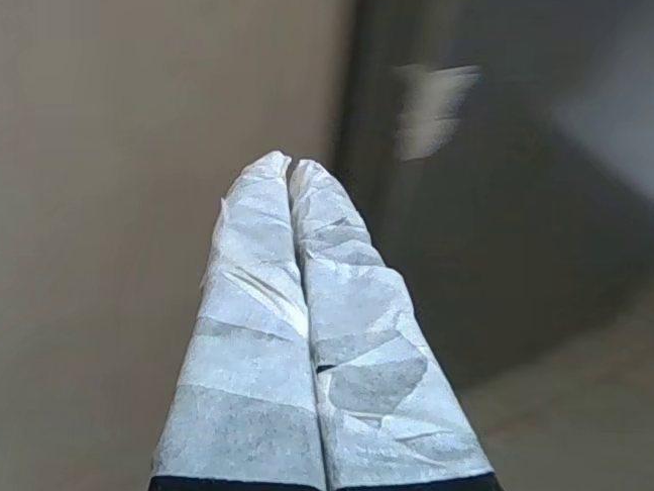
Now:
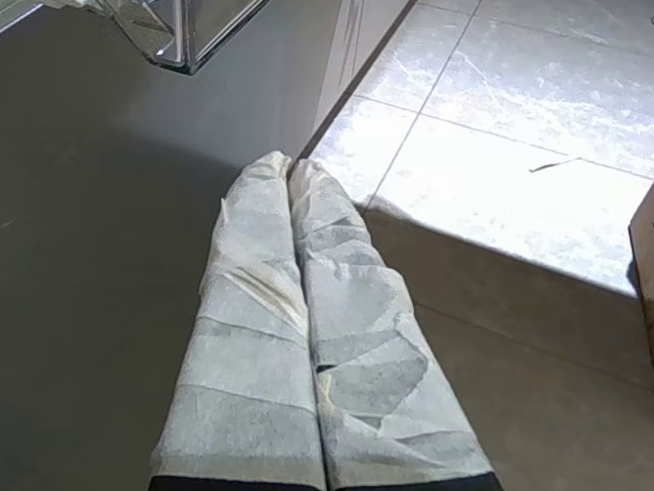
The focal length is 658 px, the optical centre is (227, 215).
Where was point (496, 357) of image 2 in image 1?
out of view
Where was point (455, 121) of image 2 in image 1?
out of view
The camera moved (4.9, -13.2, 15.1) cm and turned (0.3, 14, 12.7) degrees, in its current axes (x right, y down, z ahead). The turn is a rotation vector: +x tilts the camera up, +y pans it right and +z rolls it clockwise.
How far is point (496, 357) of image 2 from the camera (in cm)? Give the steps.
In image 1: out of view, so can't triangulate
Depth by eye: about 116.0 cm
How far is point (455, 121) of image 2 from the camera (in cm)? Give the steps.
In image 1: out of view, so can't triangulate
Depth by eye: about 164.7 cm
